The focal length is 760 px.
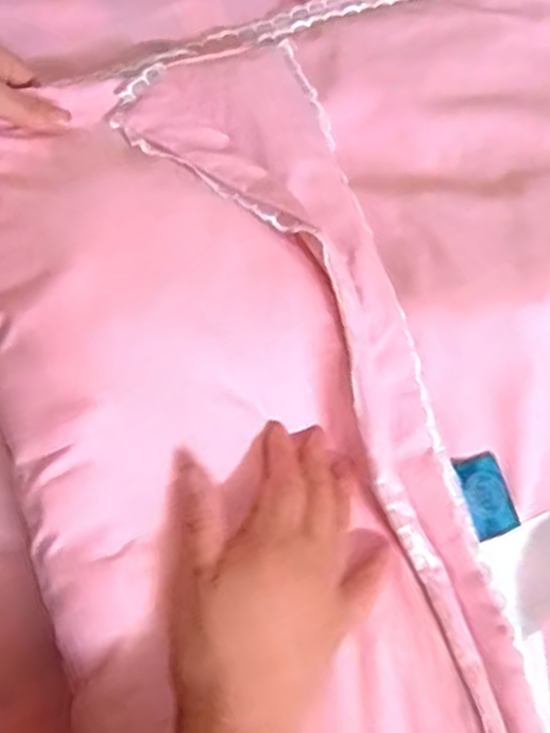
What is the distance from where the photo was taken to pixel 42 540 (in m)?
0.390

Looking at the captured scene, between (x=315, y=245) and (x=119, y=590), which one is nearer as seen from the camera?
(x=119, y=590)

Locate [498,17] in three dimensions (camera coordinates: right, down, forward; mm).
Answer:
(174, -272, 583)

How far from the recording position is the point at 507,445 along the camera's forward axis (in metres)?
0.485

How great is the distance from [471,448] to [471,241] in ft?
0.426

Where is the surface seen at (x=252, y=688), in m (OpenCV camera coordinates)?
(-0.013, 0.136, 0.364)

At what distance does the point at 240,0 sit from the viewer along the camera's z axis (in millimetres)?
564

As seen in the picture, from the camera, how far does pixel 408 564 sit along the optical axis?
0.458 meters

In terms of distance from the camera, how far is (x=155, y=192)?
44.5cm

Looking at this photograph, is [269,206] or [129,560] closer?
[129,560]

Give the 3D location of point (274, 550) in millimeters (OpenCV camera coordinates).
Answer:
(-3, 85, 391)

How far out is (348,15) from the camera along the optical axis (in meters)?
0.566

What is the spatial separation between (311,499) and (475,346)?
5.75 inches

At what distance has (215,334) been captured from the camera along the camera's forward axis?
1.381 ft

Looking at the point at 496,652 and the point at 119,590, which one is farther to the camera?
the point at 496,652

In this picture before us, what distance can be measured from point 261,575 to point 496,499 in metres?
0.162

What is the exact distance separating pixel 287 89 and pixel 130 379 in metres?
0.249

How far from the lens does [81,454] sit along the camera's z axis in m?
0.386

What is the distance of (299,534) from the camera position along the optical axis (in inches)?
15.78

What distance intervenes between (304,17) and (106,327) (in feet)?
1.048

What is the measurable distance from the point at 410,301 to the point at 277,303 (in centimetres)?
9.1
